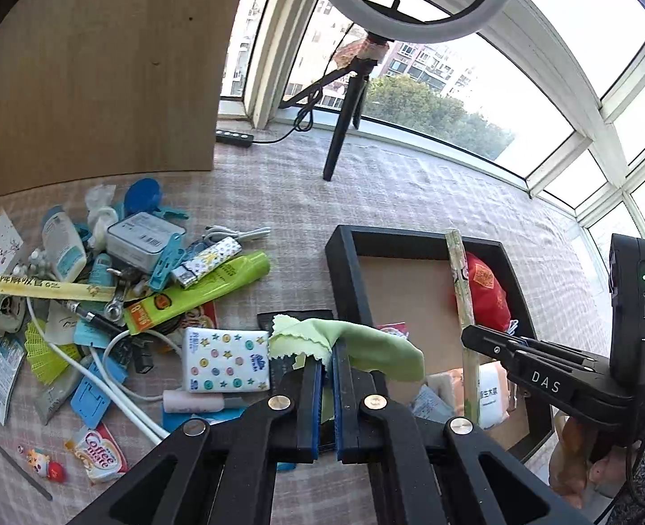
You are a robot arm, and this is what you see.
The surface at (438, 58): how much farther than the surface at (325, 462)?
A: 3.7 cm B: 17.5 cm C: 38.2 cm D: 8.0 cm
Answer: B
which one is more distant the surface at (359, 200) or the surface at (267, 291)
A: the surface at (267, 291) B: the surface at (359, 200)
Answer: B
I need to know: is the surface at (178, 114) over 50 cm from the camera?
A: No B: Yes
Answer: A
